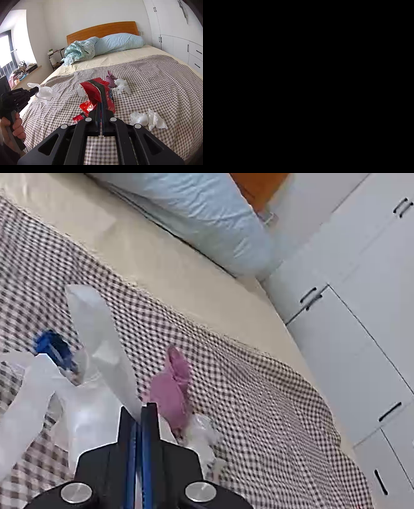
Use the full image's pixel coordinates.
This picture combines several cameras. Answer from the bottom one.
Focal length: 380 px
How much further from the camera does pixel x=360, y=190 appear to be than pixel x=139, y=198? Subtracting the depth of pixel x=139, y=198 from that of pixel x=360, y=190 gives 103.5cm.
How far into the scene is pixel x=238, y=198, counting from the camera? Pixel x=238, y=198 sits 134.5cm from the camera.
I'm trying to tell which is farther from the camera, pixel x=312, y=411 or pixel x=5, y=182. Of the two, pixel x=312, y=411 and pixel x=5, y=182, the farther is pixel x=312, y=411.
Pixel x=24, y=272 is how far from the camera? The photo places pixel x=24, y=272 at a depth of 45.5cm.
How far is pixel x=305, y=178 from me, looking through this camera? The scene depth at pixel x=305, y=178 is 206.6cm.
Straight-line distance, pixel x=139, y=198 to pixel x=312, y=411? As the crow flies, pixel x=139, y=198 to pixel x=312, y=411 is 80.6cm.
